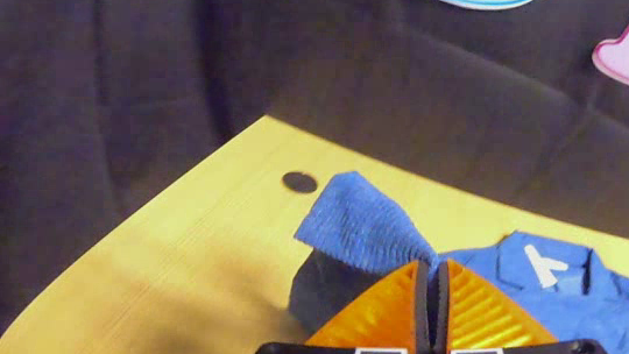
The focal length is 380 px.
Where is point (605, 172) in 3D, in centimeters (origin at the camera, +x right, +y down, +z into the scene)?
(49.0, 1.2, 49.8)

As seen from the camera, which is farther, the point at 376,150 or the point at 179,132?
the point at 179,132

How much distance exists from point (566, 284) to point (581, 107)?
0.316 m

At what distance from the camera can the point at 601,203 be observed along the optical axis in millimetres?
538

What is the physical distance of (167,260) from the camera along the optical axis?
366 millimetres

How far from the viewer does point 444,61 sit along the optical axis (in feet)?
1.619

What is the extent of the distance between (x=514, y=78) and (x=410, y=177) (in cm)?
26.1

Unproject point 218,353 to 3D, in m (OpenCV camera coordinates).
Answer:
(-0.094, 0.172, 0.283)

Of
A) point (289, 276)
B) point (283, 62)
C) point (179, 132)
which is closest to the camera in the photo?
point (289, 276)

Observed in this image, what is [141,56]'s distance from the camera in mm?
637

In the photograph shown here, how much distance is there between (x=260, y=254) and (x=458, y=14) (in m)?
0.436

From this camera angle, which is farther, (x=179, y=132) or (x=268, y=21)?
(x=179, y=132)

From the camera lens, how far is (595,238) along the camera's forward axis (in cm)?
55.0

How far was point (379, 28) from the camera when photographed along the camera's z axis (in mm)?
500

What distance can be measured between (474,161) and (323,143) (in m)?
0.267

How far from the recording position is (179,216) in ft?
1.390

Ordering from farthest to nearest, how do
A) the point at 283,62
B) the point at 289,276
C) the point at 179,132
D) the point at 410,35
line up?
the point at 179,132 → the point at 283,62 → the point at 410,35 → the point at 289,276

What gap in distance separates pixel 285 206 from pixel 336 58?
27.3cm

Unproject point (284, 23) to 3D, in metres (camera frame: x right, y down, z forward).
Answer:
(-0.060, -0.272, 0.555)

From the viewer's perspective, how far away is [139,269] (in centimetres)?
34.6

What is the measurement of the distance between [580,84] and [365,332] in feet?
1.760

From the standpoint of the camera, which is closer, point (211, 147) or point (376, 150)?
point (376, 150)

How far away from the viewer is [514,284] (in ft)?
1.418
